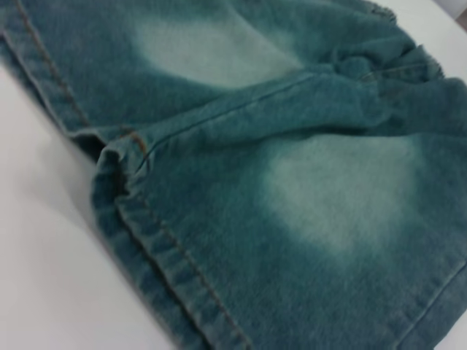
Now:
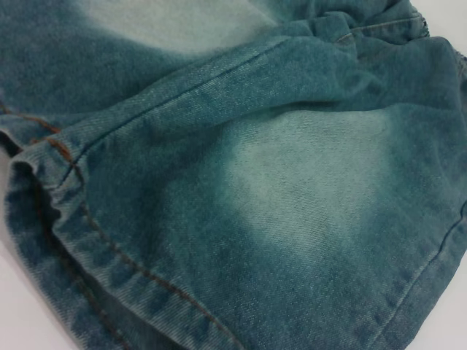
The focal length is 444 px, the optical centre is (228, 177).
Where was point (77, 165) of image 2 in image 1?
[148, 157]
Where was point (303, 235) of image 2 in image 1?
[335, 238]
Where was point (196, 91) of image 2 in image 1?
[241, 110]
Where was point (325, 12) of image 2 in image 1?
[347, 57]
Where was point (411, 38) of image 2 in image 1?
[428, 79]
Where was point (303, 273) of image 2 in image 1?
[337, 269]
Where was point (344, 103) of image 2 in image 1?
[369, 131]
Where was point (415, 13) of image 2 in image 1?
[430, 58]
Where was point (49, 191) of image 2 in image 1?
[127, 176]
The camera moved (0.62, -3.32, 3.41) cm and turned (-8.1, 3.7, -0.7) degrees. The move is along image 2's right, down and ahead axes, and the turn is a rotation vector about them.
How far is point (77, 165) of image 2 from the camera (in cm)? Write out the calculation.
Match in image 1: (148, 157)
Lens distortion: small
Corrected for the turn = (148, 157) rotated by (8.1, -3.7, 0.7) degrees = (117, 91)
Shift in y = 91 - 165 = -74 px
Pixels from centre = 91 - 177 = -86 px
Depth = (focal length × move down - pixels from centre × move ahead) / shift = (444 × (-3.32) - (-86) × 3.41) / (-74) = (-1474.08 - (-293.26)) / (-74) = -1180.82 / (-74) = 16.0 cm
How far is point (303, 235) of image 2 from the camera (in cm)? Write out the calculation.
Match in image 1: (335, 238)
Lens distortion: small
Corrected for the turn = (335, 238) rotated by (8.1, -3.7, 0.7) degrees = (304, 176)
Shift in y = 176 - 235 = -59 px
Pixels from centre = 176 - 177 = -1 px
Depth = (focal length × move down - pixels from centre × move ahead) / shift = (444 × (-3.32) - (-1) × 3.41) / (-59) = (-1474.08 - (-3.41)) / (-59) = -1470.67 / (-59) = 24.9 cm
